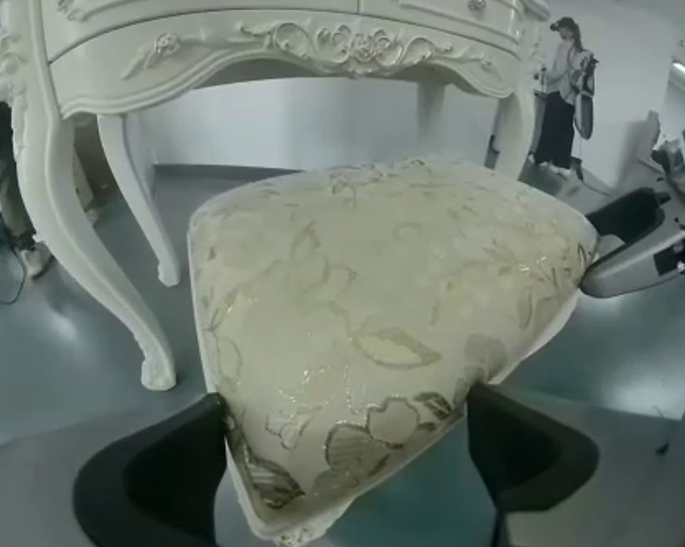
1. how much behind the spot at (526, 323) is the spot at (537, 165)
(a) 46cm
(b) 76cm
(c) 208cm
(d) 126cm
c
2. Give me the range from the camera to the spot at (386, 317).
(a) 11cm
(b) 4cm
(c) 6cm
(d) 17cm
a
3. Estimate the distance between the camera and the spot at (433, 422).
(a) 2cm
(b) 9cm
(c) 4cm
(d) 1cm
b
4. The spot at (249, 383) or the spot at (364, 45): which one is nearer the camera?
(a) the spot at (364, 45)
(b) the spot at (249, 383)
b
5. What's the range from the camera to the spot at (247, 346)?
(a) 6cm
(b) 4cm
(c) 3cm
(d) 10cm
d
